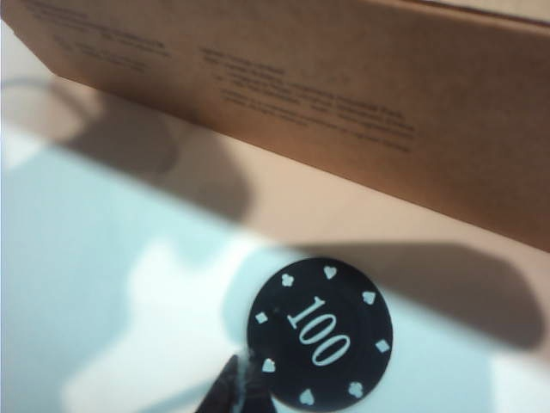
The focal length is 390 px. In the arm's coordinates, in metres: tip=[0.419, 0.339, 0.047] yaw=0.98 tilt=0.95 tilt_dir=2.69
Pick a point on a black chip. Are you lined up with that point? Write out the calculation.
Black chip: at (329, 297)
Where the gripper would land, going straight down: (245, 357)
Gap right in the image ~ 0.020 m
Gap up in the image ~ 0.015 m
Image right, in the arm's axes = (cos(yaw), sin(yaw)) = (cos(0.98), sin(0.98)) = (0.557, 0.830)
Image up, in the arm's axes = (-sin(yaw), cos(yaw)) = (-0.830, 0.557)
Move = gap right * image right + gap up * image up = 0.020 * (0.557, 0.830) + 0.015 * (-0.830, 0.557) = (-0.001, 0.025) m
Target = tip + move = (0.419, 0.339) + (-0.001, 0.025) = (0.418, 0.364) m
Length of the move = sqrt((-0.001)**2 + 0.025**2) = 0.025 m
Lined up (within 0.02 m)? 0.025 >= 0.02, so no
